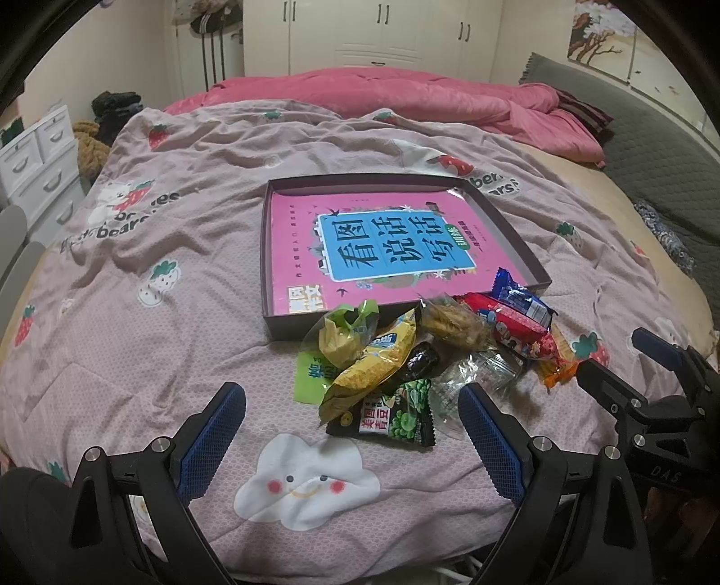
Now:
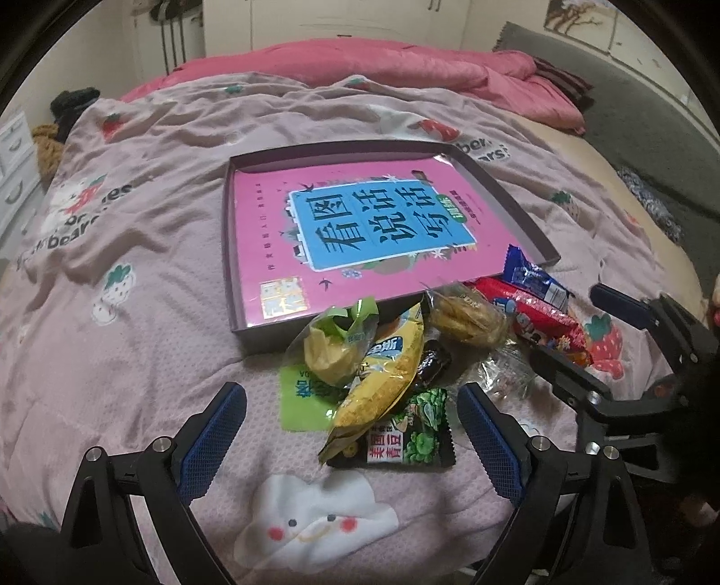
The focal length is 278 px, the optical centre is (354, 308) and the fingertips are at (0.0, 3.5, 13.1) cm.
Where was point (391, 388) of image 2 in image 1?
[382, 368]
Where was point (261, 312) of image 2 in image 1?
[287, 309]
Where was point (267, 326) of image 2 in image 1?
[291, 316]
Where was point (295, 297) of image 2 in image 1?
[316, 299]
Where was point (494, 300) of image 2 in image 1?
[477, 311]
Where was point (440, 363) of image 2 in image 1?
[429, 360]
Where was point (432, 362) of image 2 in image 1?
[421, 357]
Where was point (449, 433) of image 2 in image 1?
[430, 417]
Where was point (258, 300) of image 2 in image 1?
[285, 299]
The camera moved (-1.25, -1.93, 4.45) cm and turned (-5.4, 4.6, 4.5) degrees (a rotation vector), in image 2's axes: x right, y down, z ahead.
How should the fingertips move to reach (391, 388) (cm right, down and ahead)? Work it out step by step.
Same point in image 1: (382, 368)
Lens distortion: small
With the camera's turn undone = (382, 368) rotated by (5.4, -4.6, -4.5) degrees = (363, 339)
Parallax in y = 339 - 388 = -49 px
Pixels from centre = 339 - 308 = 31 px
Depth = (focal length * move down - pixels from centre * move ahead) / parallax = (278 * (-1.93) - 31 * 4.45) / (-49) = (-536.54 - 137.95) / (-49) = -674.49 / (-49) = 13.8 cm
Right of the camera = (x - centre x) * depth / focal length = (391 - 354) * 13.8 / 278 = 1.8 cm
Down from the camera = (y - centre y) * depth / focal length = (388 - 308) * 13.8 / 278 = 4.0 cm
From the fingertips = (right, down, depth) - fingertips = (1.8, 4.0, 13.8) - (0.0, 3.5, 13.1) = (1.8, 0.5, 0.7) cm
Would closing now pinch that exact spot? maybe
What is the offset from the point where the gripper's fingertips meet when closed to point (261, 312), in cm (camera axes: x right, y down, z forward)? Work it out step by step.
Same point in image 1: (287, 309)
Lens distortion: small
With the camera's turn undone = (287, 309) rotated by (5.4, -4.6, -4.5) degrees = (262, 289)
Parallax in y = 289 - 312 = -23 px
Pixels from centre = 289 - 308 = -19 px
Depth = (focal length * move down - pixels from centre * move ahead) / parallax = (278 * (-1.93) - (-19) * 4.45) / (-23) = (-536.54 - (-84.55)) / (-23) = -451.99 / (-23) = 19.7 cm
Right of the camera: about -6.9 cm
Down from the camera: about 0.3 cm
From the fingertips = (right, down, depth) - fingertips = (-6.9, 0.3, 19.7) - (0.0, 3.5, 13.1) = (-6.9, -3.2, 6.6) cm
Would closing now pinch that exact spot? no
